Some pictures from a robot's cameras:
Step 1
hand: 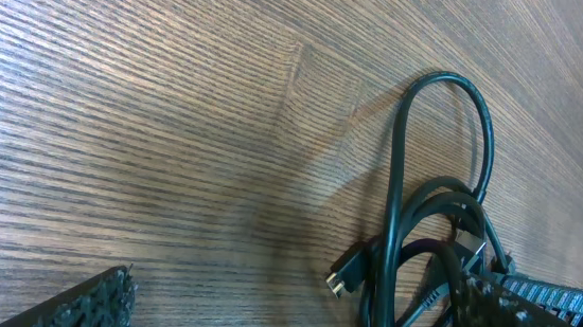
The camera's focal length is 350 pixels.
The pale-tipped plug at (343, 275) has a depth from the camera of 6 in.
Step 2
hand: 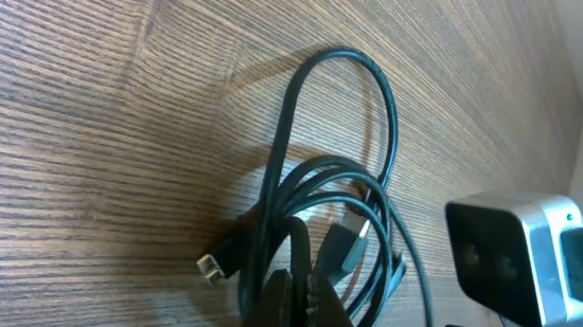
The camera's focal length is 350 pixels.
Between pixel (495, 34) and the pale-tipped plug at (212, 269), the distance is 14 in.
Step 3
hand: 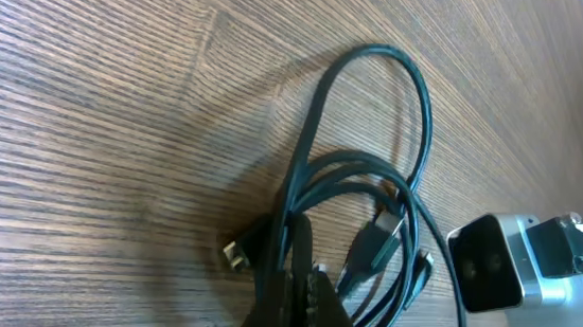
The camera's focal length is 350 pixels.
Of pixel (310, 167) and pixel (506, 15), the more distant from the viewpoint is pixel (506, 15).
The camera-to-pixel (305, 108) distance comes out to 6 in.
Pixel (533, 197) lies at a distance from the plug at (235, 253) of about 16 in.
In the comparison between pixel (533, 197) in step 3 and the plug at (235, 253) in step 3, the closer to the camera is the plug at (235, 253) in step 3.
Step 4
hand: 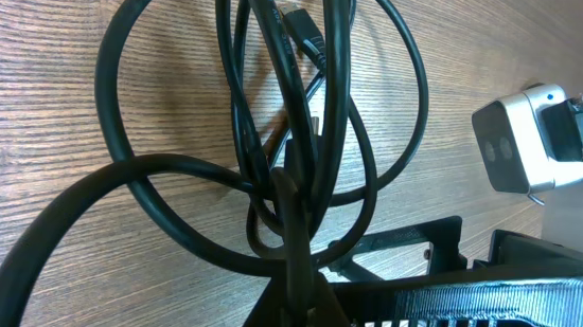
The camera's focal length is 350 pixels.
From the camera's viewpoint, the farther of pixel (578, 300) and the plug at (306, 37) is the plug at (306, 37).
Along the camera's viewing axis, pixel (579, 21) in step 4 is 21 in out.
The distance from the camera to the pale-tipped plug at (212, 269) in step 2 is 5 in.
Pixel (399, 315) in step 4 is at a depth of 4 in.
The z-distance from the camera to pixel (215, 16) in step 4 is 6 in.
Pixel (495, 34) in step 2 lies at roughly 13 in from the camera.
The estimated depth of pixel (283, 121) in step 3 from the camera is 6 in.
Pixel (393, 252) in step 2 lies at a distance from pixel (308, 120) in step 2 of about 5 in.
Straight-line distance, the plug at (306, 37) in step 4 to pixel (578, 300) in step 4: 6 in.
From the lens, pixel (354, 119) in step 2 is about 8 in away.
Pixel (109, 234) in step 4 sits 6 in from the camera.
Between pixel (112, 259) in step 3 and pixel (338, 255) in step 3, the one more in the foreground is pixel (112, 259) in step 3.
